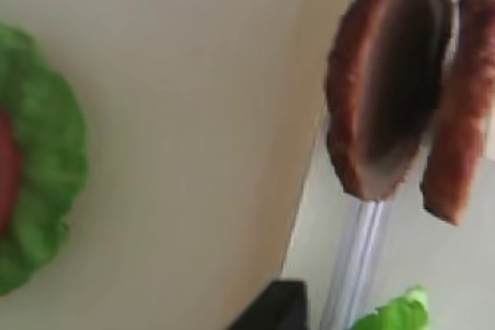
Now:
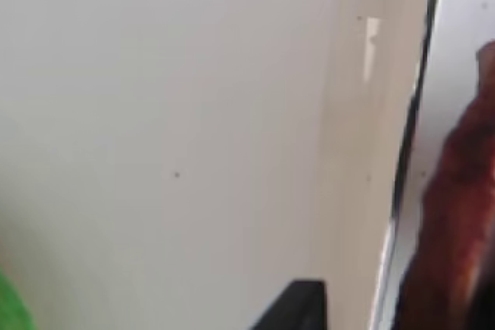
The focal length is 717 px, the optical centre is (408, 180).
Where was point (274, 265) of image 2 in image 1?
[252, 122]
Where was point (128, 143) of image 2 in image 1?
[167, 31]
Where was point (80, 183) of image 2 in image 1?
[130, 55]
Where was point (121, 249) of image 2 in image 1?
[149, 103]
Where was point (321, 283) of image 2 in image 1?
on the gripper
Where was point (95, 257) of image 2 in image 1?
[130, 106]
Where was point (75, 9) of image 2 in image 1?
out of view
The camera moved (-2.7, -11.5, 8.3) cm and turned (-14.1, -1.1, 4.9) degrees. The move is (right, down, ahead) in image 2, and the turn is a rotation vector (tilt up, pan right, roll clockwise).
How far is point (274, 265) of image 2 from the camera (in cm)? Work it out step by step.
Same point in image 1: (252, 122)
Lens distortion: small
With the camera's turn undone = (252, 122) rotated by (14.1, 1.1, -4.9) degrees = (247, -48)
Disparity in y = -48 - 265 = -313 px
Pixels from centre = -48 - 180 = -228 px
Depth = (focal length * move down - pixels from centre * move ahead) / disparity = (717 * (-11.5) - (-228) * 8.3) / (-313) = (-8245.5 - (-1892.4)) / (-313) = -6353.1 / (-313) = 20.3 cm
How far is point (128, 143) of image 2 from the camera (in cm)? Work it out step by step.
Same point in image 1: (167, 31)
Lens distortion: small
With the camera's turn undone = (167, 31) rotated by (14.1, 1.1, -4.9) degrees = (142, -142)
Disparity in y = -142 - 143 = -285 px
Pixels from centre = -142 - 180 = -322 px
Depth = (focal length * move down - pixels from centre * move ahead) / disparity = (717 * (-11.5) - (-322) * 8.3) / (-285) = (-8245.5 - (-2672.6)) / (-285) = -5572.9 / (-285) = 19.6 cm
